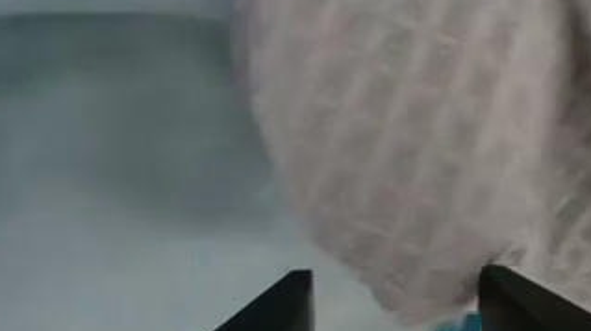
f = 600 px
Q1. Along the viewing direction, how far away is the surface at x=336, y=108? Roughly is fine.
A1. 10 cm

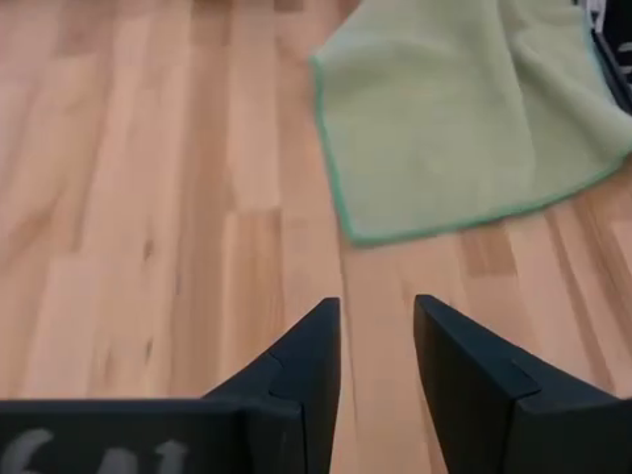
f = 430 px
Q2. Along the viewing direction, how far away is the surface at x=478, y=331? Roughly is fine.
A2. 8 cm

